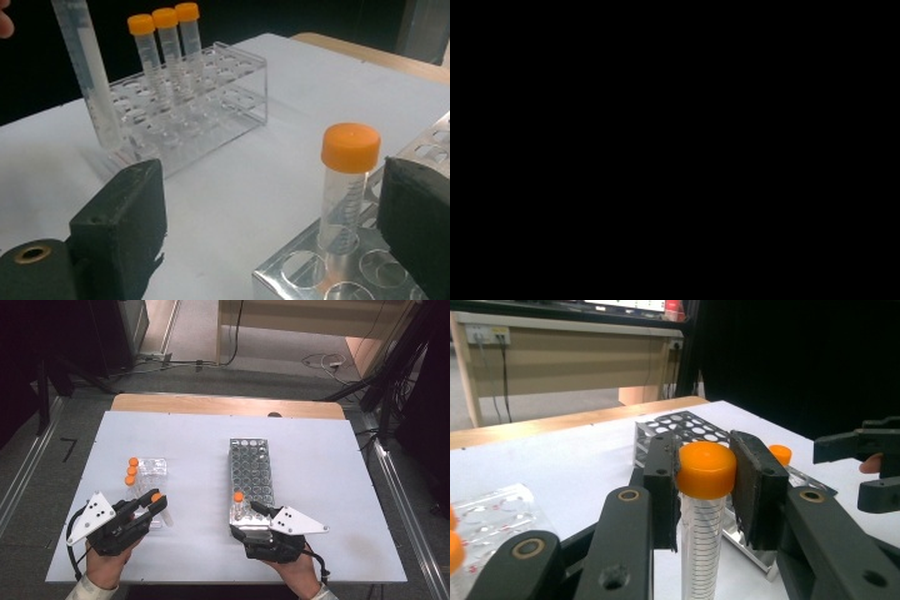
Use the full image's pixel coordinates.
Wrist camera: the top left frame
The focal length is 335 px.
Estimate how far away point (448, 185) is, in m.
0.082
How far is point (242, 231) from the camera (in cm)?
25.8
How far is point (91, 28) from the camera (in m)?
0.178
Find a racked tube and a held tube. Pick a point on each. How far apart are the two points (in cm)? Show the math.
Racked tube: at (346, 191), depth ~ 13.2 cm
Held tube: at (88, 73), depth ~ 18.6 cm
Difference in the image plane ~ 14.4 cm
Depth difference = 18.6 - 13.2 = 5.4 cm
Distance = sqrt(difference in the image plane**2 + depth difference**2) = sqrt(14.4**2 + 5.4**2) = 15.4 cm
